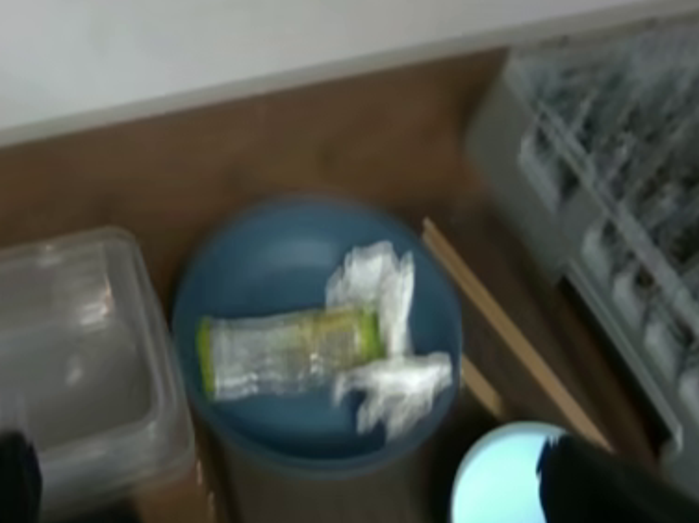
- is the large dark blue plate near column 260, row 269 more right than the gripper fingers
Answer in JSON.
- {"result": false}
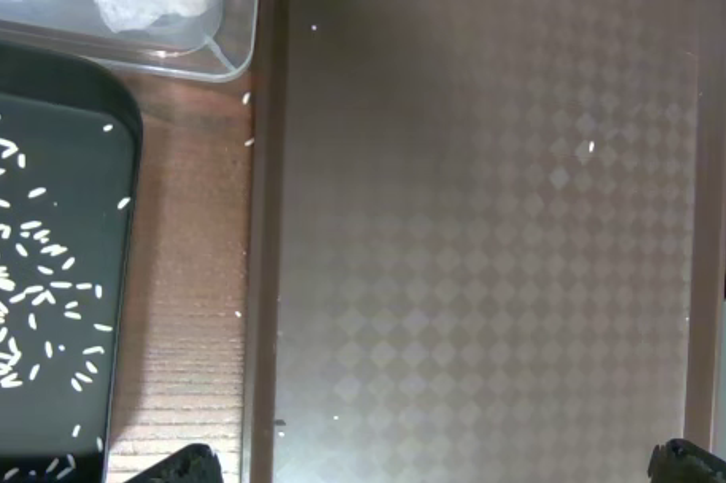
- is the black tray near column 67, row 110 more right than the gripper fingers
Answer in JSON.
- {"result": false}
